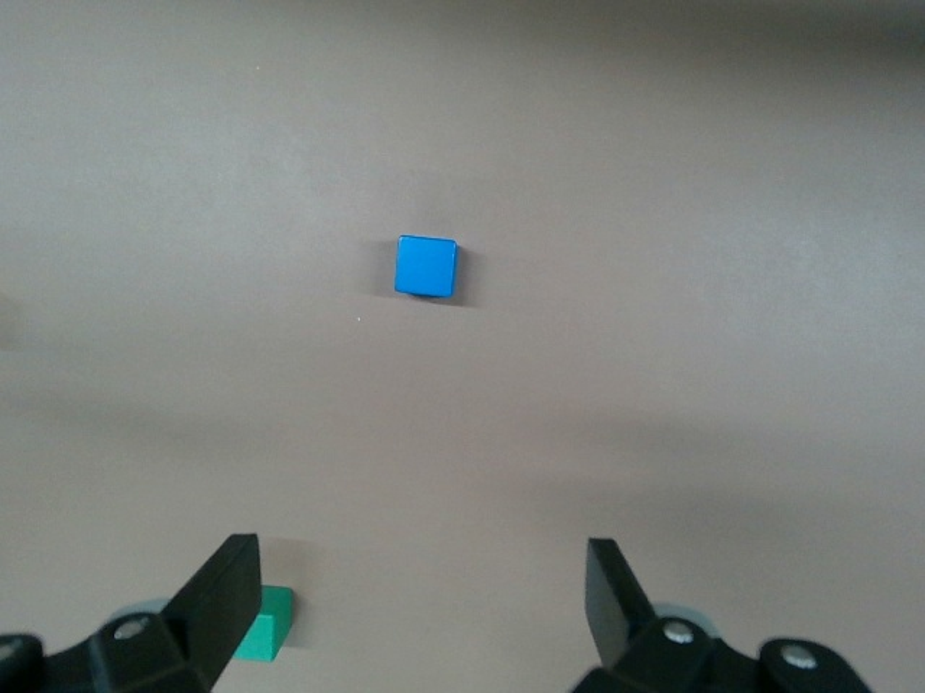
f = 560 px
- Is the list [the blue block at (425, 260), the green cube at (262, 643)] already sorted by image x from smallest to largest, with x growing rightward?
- No.
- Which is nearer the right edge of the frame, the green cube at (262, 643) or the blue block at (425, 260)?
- The blue block.
